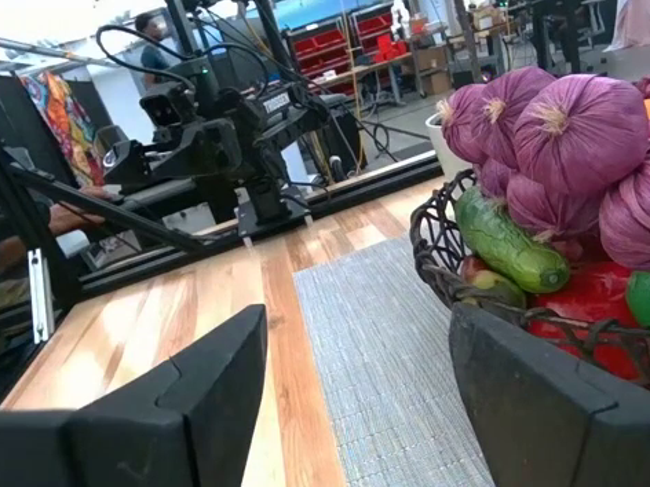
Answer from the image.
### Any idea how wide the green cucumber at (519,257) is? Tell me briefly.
The width across the green cucumber at (519,257) works out to 0.028 m.

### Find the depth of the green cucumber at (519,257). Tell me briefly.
Relative to the camera, the green cucumber at (519,257) sits at a depth of 0.253 m.

